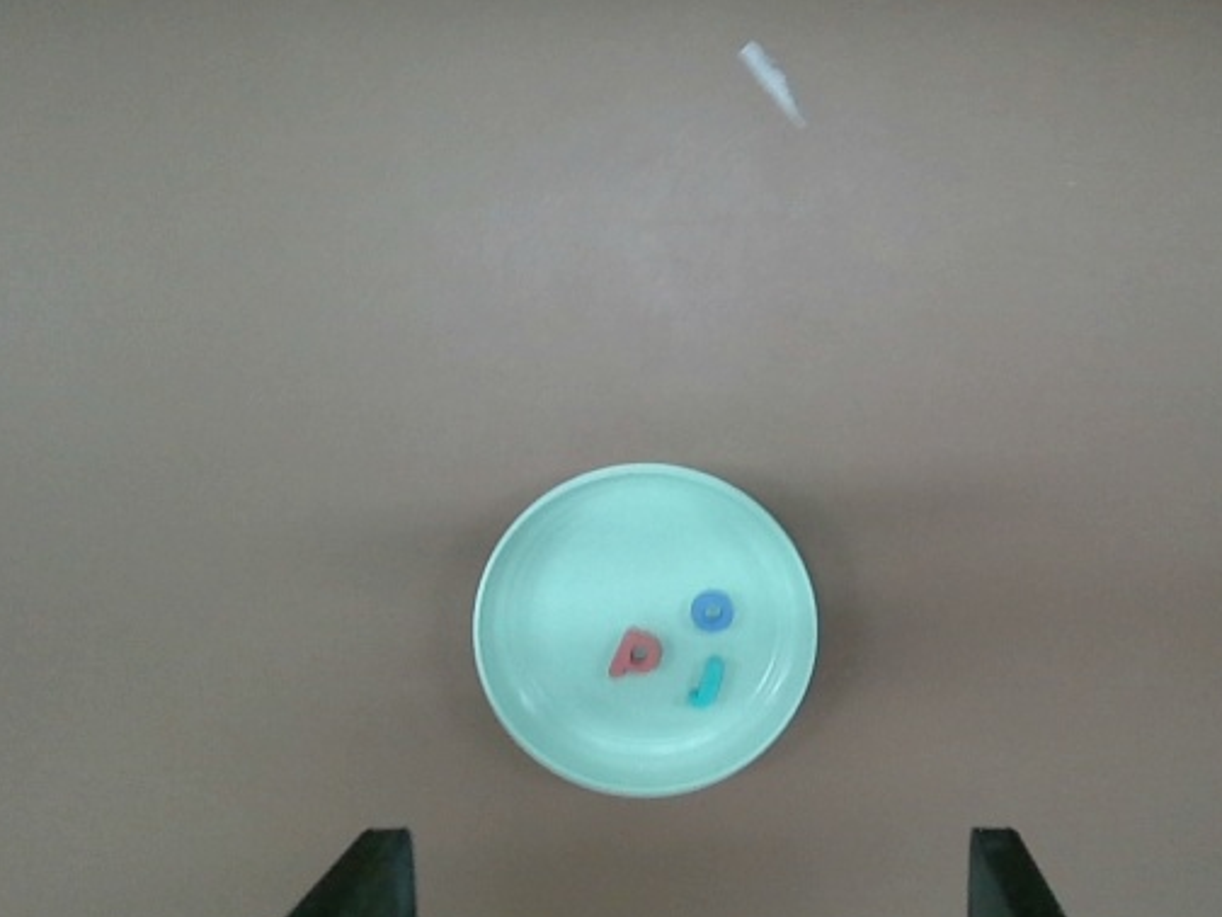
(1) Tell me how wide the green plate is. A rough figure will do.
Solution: 20 cm.
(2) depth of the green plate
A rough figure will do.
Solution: 56 cm.
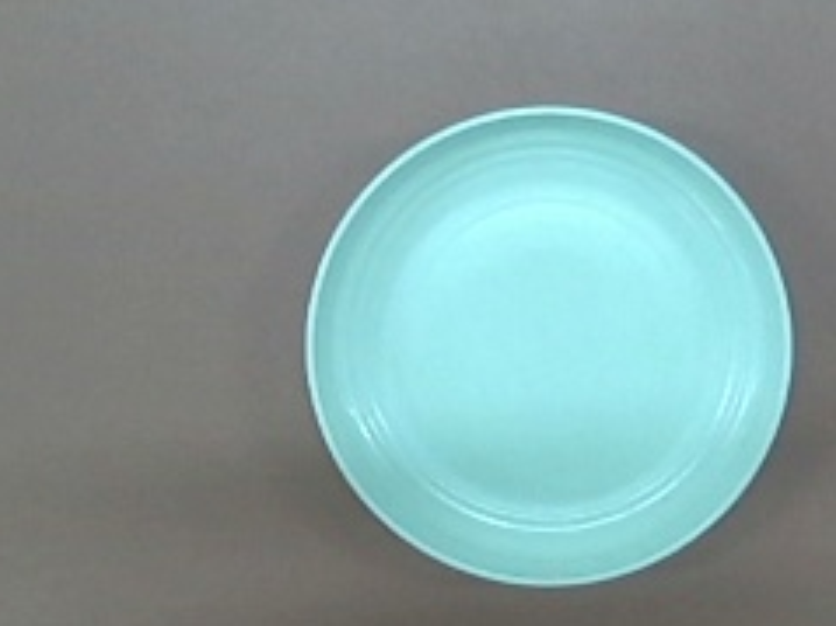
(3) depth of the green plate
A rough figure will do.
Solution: 57 cm.
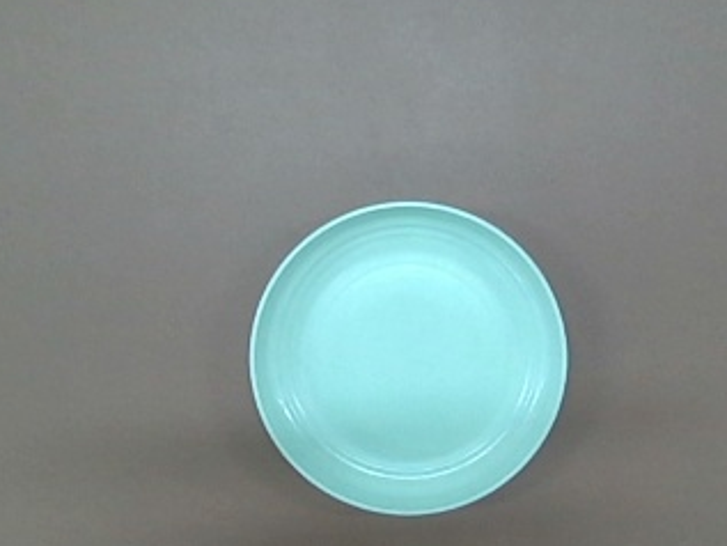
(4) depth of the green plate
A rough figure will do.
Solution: 57 cm.
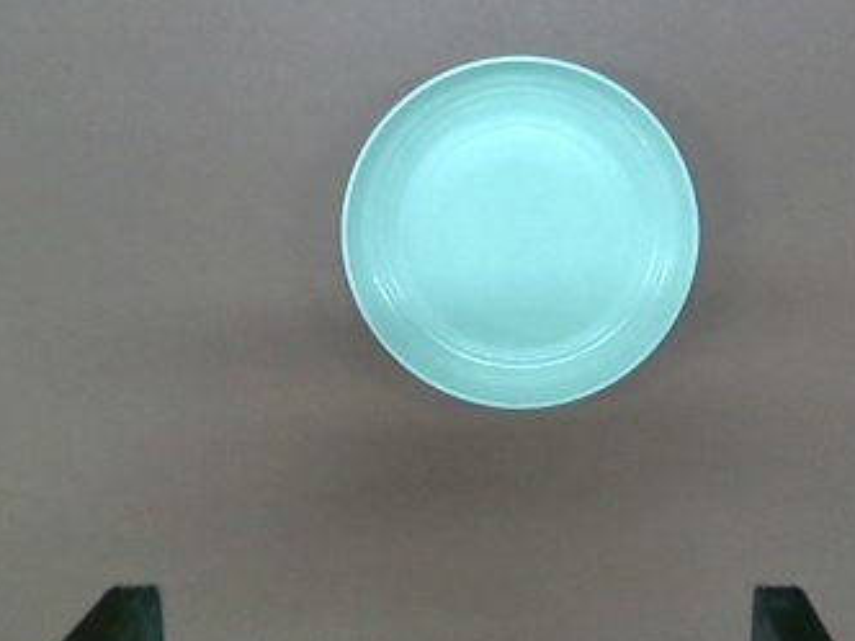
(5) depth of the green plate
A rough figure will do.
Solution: 57 cm.
